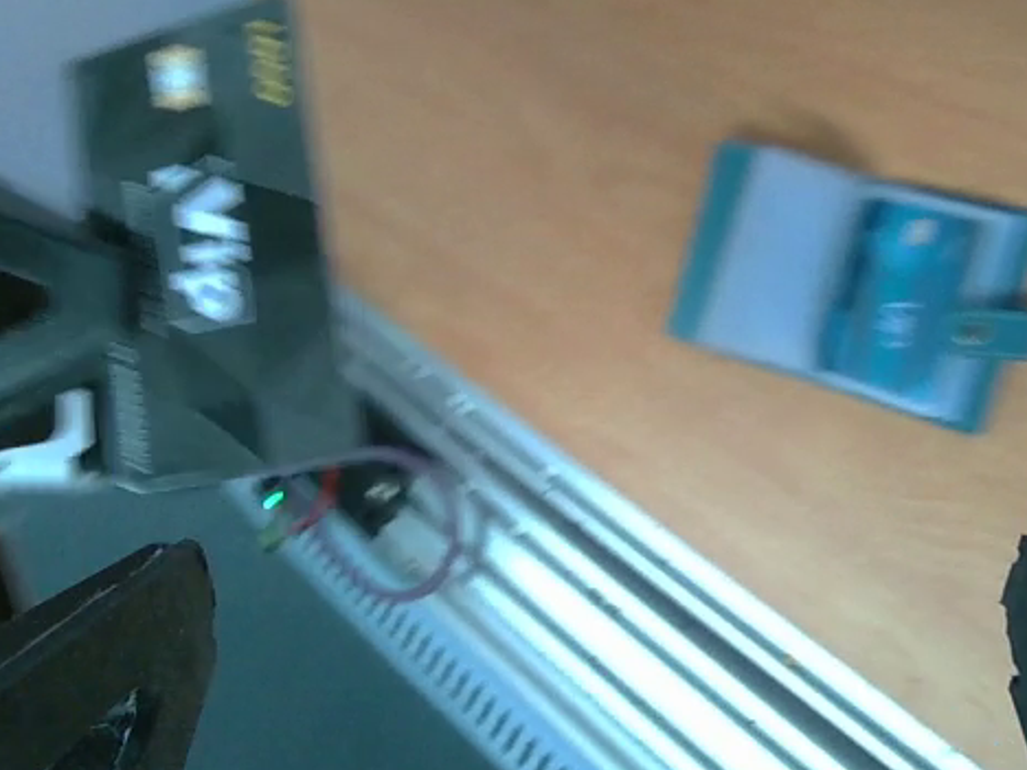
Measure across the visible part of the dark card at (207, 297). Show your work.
True size ≈ 8.6 cm
Edge pixels: (166, 32), (236, 474)
Size in pixels = √((236 - 166)² + (474 - 32)²) = 448 px
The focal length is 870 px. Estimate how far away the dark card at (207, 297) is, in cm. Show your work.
Distance = focal length · true size / size in pixels = 870 · 8.6 / 448 = 16.7 cm
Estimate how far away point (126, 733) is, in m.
0.082
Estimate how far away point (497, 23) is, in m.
0.541
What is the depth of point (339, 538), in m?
0.556
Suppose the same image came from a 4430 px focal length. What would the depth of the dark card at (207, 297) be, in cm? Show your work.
Distance = focal length · true size / size in pixels = 4430 · 8.6 / 448 = 85.0 cm
